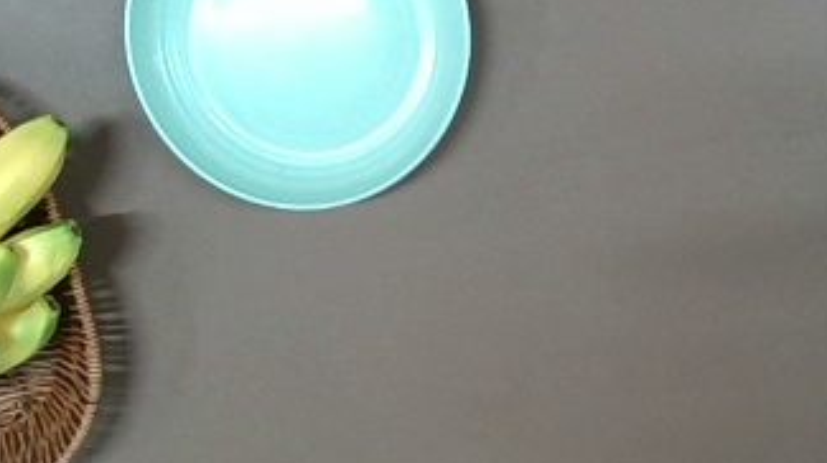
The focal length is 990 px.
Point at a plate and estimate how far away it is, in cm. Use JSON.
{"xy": [296, 16], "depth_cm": 57.9}
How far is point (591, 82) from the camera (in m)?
0.589
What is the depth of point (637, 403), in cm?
62.5
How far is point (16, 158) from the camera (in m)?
0.535
